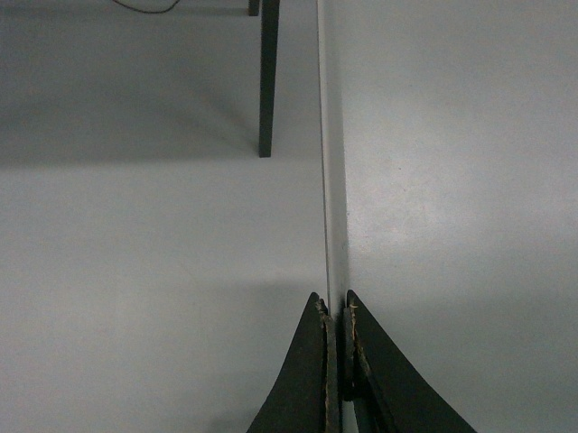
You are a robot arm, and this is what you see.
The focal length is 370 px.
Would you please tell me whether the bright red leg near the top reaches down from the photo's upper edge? It does, but it's dark, not red.
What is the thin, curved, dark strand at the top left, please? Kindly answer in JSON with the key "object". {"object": "wire"}
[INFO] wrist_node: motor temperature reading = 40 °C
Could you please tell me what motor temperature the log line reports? The log line reports a motor temperature of 40 °C.
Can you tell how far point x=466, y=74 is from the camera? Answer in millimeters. 129mm
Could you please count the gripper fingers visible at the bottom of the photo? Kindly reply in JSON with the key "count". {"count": 2}
